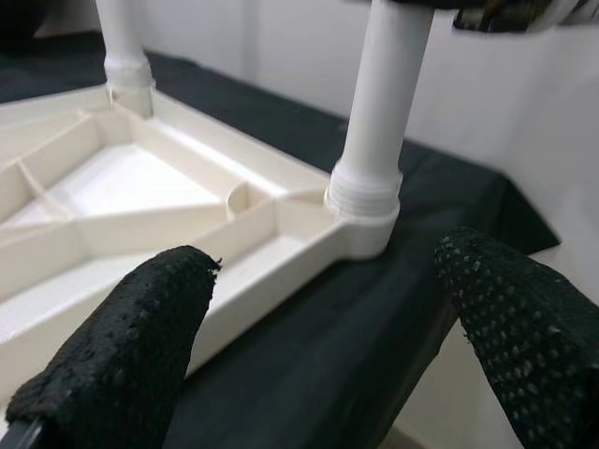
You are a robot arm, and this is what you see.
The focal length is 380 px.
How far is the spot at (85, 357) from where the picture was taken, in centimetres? around 5.8cm
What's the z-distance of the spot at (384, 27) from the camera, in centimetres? around 23.9cm
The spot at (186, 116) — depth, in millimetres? around 447mm
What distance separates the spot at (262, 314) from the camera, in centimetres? around 25.9cm
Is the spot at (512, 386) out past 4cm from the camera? yes
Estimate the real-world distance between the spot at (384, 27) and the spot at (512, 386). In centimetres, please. around 22.9cm
